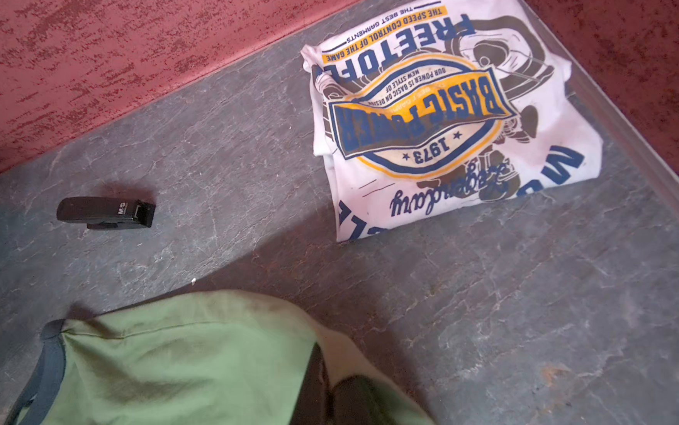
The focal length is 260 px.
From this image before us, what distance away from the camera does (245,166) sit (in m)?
0.32

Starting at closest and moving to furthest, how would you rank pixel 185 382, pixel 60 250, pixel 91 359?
pixel 185 382
pixel 91 359
pixel 60 250

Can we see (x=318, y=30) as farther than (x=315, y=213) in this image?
Yes

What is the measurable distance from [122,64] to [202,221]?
26.0 centimetres

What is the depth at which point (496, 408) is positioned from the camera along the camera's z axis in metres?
0.21

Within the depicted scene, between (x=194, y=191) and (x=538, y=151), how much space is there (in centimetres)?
37.0

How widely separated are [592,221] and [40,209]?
690mm

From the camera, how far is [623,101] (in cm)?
28.2

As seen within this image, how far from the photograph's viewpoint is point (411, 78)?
269 millimetres

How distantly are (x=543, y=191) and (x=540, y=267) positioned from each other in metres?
0.07

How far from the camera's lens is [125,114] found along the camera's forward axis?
393 mm

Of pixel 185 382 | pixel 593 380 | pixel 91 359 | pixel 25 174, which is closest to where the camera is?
pixel 593 380

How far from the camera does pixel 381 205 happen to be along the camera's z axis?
244 millimetres

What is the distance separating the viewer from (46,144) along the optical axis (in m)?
0.42

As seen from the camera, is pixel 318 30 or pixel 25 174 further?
pixel 25 174

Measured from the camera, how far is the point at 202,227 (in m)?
0.31

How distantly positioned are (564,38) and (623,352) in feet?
1.04

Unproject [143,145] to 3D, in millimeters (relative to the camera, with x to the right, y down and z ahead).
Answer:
(-291, -93, 368)

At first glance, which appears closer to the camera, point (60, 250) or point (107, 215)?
point (107, 215)

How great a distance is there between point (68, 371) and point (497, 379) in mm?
439

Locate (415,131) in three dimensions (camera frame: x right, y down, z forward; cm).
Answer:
(7.5, -7.7, 26.7)

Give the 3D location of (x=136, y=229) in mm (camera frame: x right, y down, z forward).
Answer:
(-268, 21, 327)

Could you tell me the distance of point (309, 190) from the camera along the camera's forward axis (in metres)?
0.30
